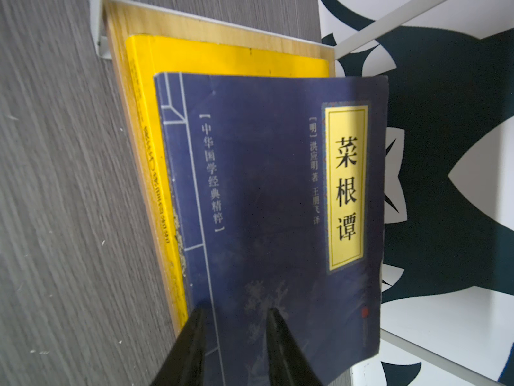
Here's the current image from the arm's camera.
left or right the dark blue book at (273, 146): Right.
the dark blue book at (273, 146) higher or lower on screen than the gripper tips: Higher.
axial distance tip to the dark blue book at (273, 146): 4.4 cm.
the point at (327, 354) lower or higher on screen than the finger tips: Lower.
